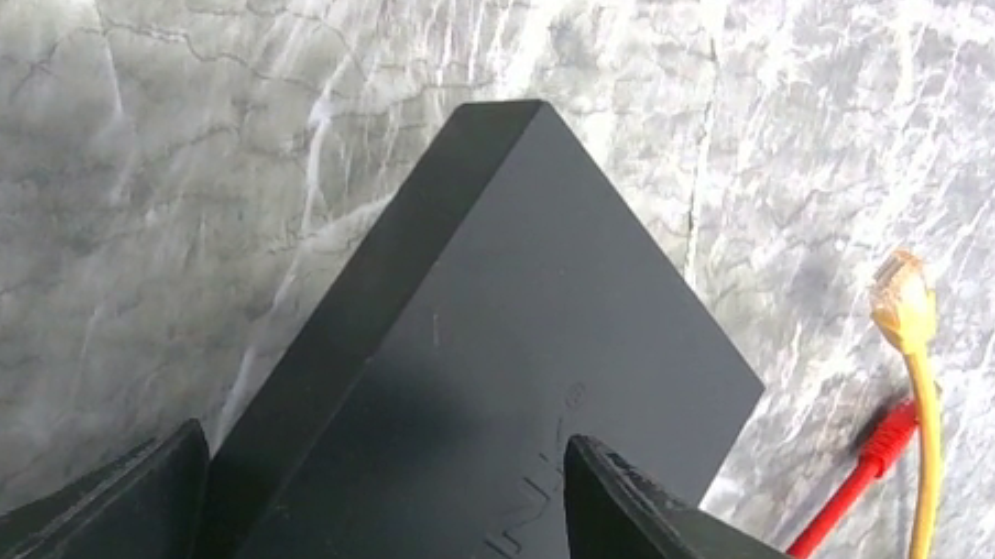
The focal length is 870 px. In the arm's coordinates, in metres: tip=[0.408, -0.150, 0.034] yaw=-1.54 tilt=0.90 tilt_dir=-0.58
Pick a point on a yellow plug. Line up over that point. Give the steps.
Yellow plug: pixel (903, 298)
Going straight down, the gripper lands at: (379, 451)
Gap right in the image ≈ 0.191 m
Gap up in the image ≈ 0.014 m
Image right, in the arm's axes = (cos(yaw), sin(yaw)) = (cos(-1.54), sin(-1.54)) = (0.031, -1.000)
Image up, in the arm's axes = (-sin(yaw), cos(yaw)) = (1.000, 0.031)
Move = gap right × image right + gap up × image up = 0.191 × (0.031, -1.000) + 0.014 × (1.000, 0.031) = (0.020, -0.191) m
Target = tip + move = (0.408, -0.150) + (0.020, -0.191) = (0.428, -0.341) m
Length of the move = √(0.020² + (-0.191)²) = 0.192 m
Lined up before moving (within 0.02 m)? 0.192 ≥ 0.02, so no
